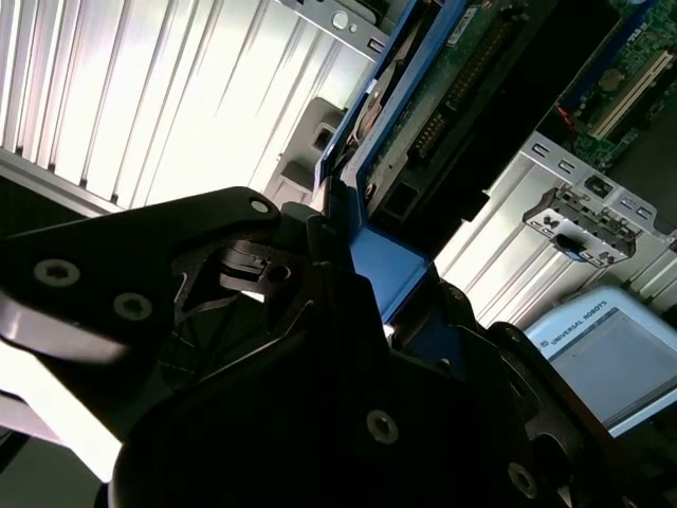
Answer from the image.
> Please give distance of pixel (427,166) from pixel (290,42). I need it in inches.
13.8 in.
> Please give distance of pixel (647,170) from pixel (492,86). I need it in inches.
13.8 in.
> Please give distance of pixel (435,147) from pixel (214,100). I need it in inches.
15.1 in.
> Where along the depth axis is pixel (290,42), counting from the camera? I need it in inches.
16.3 in.
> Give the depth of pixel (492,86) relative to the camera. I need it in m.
0.112 m.
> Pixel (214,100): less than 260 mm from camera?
No.
